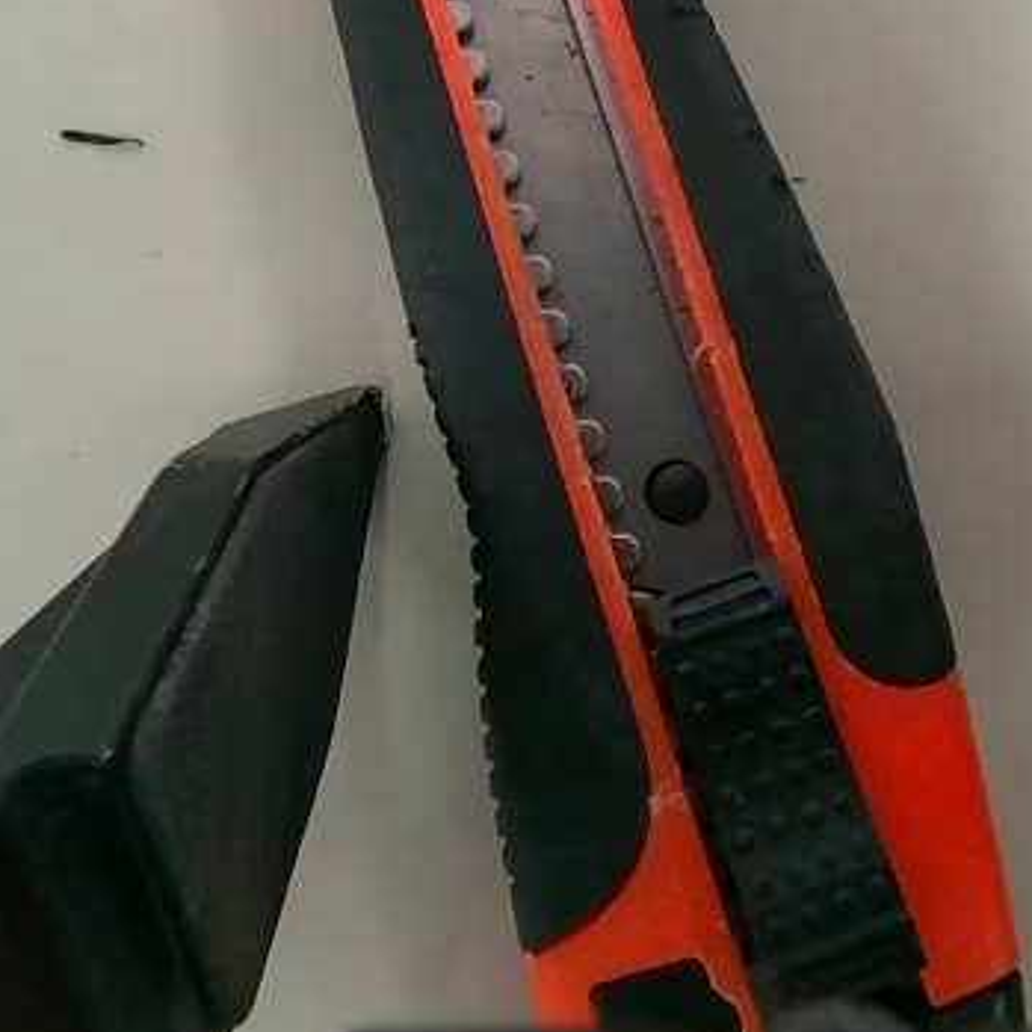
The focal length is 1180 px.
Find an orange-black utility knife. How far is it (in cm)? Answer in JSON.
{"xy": [737, 788], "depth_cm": 8.1}
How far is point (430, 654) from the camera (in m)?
0.098
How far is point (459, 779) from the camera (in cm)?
9.6
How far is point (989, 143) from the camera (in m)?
0.111
